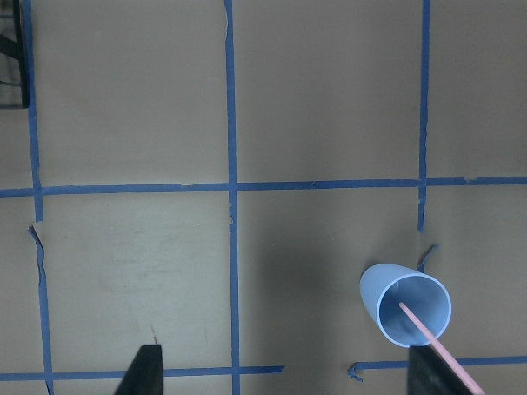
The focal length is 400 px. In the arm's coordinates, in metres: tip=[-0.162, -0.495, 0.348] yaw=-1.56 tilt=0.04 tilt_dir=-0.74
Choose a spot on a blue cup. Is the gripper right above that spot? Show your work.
Blue cup: at (389, 284)
Spot straight below the gripper: (253, 234)
Error right in the picture ≈ 0.140 m
Error up in the picture ≈ -0.042 m
Picture right, in the arm's axes = (cos(yaw), sin(yaw)) = (cos(-1.56), sin(-1.56)) = (0.011, -1.000)
Picture up, in the arm's axes = (-sin(yaw), cos(yaw)) = (1.000, 0.011)
Move = error right × picture right + error up × picture up = 0.140 × (0.011, -1.000) + (-0.042) × (1.000, 0.011) = (-0.040, -0.140) m
Target = tip + move = (-0.162, -0.495) + (-0.040, -0.140) = (-0.202, -0.635) m
Length of the move = √((-0.040)² + (-0.140)²) = 0.146 m
Lined up (within 0.02 m)? 0.146 ≥ 0.02, so no
